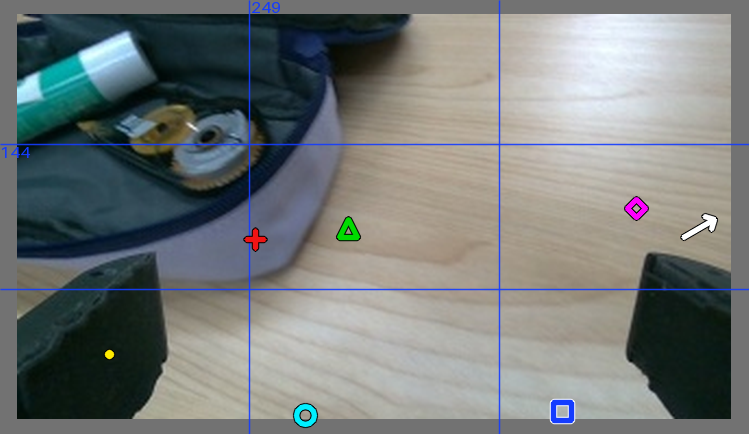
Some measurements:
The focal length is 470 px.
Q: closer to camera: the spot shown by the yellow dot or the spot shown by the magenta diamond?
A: the spot shown by the yellow dot
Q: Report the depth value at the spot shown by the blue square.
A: 0.140 m
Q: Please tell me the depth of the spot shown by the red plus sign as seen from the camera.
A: 0.162 m
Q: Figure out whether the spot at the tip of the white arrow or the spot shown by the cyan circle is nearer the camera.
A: the spot shown by the cyan circle
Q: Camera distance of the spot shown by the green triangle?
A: 0.190 m
